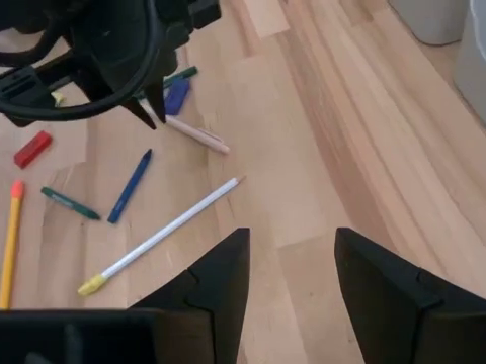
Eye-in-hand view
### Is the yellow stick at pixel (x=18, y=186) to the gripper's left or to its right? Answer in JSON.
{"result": "left"}

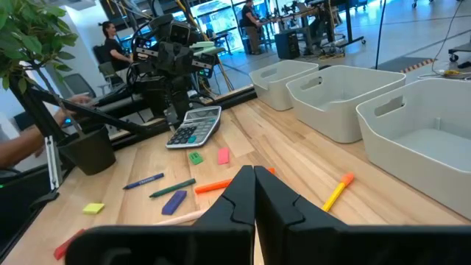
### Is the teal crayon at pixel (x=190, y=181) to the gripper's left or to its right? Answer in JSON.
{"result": "left"}

